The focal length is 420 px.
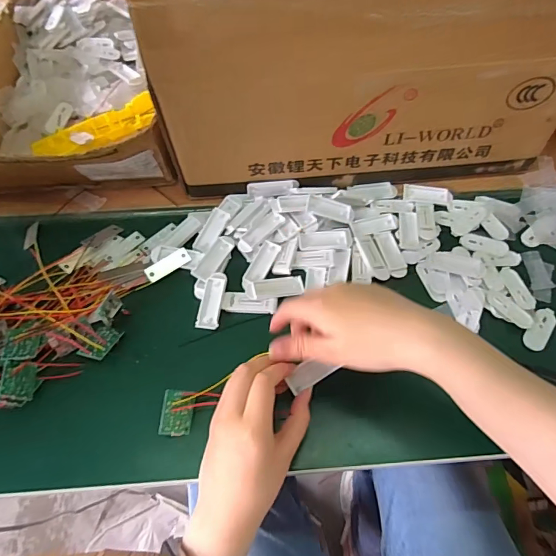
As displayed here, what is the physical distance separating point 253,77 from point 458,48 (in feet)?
0.580

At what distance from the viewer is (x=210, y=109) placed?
15.12 inches

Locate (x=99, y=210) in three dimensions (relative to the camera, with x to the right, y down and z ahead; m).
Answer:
(-0.203, -0.079, 0.493)

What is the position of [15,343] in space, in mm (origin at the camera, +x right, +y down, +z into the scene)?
(-230, 57, 387)

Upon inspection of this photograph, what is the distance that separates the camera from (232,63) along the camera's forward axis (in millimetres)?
342

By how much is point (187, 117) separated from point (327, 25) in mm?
148

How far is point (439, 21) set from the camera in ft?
1.065

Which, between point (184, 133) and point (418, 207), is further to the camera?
point (418, 207)

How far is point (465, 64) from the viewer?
14.19 inches

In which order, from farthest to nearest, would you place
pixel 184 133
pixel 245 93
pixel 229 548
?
pixel 184 133 > pixel 245 93 > pixel 229 548

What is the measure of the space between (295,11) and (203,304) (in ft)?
0.873

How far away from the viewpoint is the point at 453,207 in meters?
0.479

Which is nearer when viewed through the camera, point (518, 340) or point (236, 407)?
point (236, 407)

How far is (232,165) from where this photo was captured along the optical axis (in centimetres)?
44.8

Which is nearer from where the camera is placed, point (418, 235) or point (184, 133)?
point (184, 133)

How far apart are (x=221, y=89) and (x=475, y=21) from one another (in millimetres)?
216

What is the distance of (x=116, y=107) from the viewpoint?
0.540 m

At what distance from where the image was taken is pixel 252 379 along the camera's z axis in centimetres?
32.5

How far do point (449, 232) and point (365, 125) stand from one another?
15.5cm

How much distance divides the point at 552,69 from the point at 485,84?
0.202 feet

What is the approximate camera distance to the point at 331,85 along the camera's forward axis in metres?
0.363

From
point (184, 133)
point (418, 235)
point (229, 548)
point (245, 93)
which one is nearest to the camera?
point (229, 548)

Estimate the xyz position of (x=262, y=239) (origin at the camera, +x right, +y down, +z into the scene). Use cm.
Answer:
(-1.6, -4.3, 45.4)
